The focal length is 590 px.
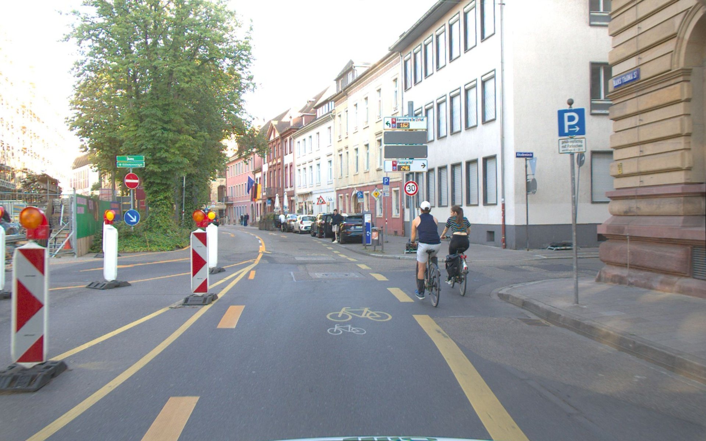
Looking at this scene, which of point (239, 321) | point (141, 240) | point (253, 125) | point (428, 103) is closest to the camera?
point (239, 321)

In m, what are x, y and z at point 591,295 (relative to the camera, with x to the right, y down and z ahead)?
(3.89, 1.25, 9.93)

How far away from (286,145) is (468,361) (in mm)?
68886

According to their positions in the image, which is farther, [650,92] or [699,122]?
[650,92]

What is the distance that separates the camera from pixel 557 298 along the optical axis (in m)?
9.88

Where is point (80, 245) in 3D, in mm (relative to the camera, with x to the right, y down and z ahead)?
(-9506, 930, 20286)

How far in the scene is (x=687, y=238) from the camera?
31.2ft

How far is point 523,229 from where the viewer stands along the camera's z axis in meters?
23.9

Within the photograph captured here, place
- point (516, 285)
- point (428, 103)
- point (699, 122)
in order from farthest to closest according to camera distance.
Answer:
point (428, 103)
point (516, 285)
point (699, 122)

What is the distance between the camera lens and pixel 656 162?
1054 cm

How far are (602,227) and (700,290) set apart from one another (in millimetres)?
3042

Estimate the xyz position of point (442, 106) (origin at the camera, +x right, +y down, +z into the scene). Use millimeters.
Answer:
(4444, -5580, 31550)

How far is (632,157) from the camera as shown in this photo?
11437 mm

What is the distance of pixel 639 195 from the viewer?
11021mm

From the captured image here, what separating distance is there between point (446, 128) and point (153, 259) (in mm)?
17081

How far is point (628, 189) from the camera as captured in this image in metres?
11.5

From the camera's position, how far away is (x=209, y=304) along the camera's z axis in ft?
33.4

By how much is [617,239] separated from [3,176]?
65.7 meters

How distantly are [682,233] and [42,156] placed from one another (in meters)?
71.1

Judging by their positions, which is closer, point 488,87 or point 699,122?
point 699,122

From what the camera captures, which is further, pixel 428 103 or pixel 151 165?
pixel 428 103

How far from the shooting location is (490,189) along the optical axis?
86.2ft

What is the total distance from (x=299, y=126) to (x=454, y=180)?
41.4m
